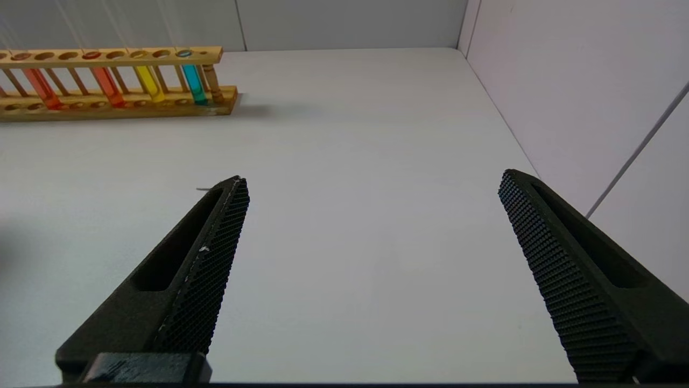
What's the depth to the table at pixel (x=349, y=161) (cm)? A rough figure will do. Format: JSON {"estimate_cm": 44}
What is the Euclidean distance between the table at pixel (x=349, y=161) and the spot at (x=296, y=320) (cm)? A rough figure will do. Format: JSON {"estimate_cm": 23}
Is the spot at (x=195, y=305) further away from the camera than the spot at (x=418, y=300)? Format: JSON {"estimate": false}
depth of the spot at (x=251, y=248)
Measure in cm. A rough figure will do. Format: JSON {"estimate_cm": 32}
Tell me the distance between the camera and the spot at (x=296, y=320). Measure in cm. A rough figure will do. Format: JSON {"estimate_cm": 26}
What is the distance between the camera and the spot at (x=145, y=170) (cm)? A rough figure will do. Format: JSON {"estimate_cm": 41}
Say whether the spot at (x=657, y=303) sits closer to the lens than the spot at (x=638, y=122) does. Format: JSON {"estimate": true}
